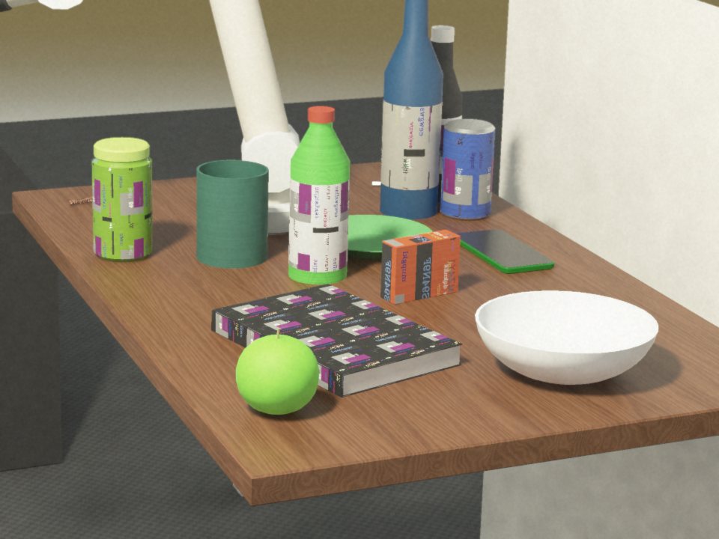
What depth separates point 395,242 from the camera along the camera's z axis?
2.114 m

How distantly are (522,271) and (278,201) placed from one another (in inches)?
13.10

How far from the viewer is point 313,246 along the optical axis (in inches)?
85.18

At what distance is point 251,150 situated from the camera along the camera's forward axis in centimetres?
232.3

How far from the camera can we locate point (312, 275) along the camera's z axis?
217.5cm

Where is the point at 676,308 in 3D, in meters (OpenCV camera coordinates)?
(0.361, 0.045, 2.132)

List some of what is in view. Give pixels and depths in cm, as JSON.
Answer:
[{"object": "bowl", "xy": [565, 332], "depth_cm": 199.9}, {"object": "bottle", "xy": [319, 203], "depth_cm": 214.7}]

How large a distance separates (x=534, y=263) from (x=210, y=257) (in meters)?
0.387

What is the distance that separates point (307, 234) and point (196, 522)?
1.606 meters

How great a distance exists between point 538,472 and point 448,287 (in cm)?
70.3

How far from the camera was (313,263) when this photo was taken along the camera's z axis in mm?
2170

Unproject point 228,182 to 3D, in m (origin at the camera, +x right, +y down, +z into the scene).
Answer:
(-0.153, -0.102, 2.190)

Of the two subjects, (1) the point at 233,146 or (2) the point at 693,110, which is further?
(1) the point at 233,146

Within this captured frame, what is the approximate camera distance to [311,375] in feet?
5.849

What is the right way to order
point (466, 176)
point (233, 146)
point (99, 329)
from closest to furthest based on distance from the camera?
point (466, 176), point (99, 329), point (233, 146)

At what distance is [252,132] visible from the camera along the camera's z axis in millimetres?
2333

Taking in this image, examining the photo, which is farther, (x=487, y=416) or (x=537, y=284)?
(x=537, y=284)

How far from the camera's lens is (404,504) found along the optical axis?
147.91 inches
